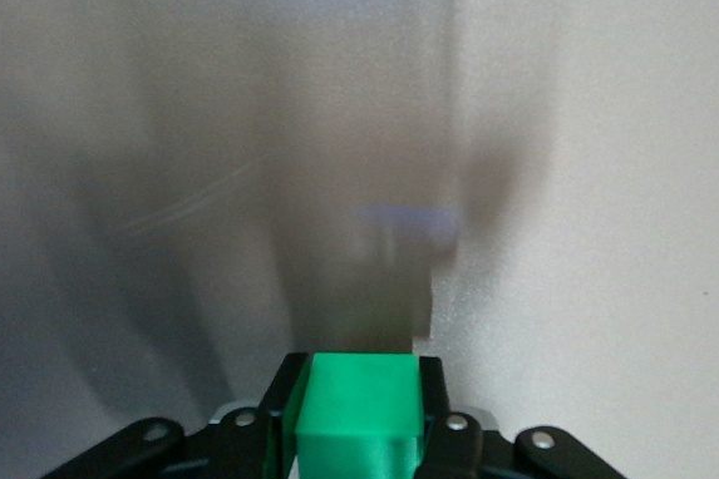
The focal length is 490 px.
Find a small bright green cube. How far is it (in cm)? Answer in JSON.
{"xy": [359, 425], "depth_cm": 12.1}
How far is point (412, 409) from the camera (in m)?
0.13
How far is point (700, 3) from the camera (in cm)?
12.4
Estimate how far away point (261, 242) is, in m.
0.15
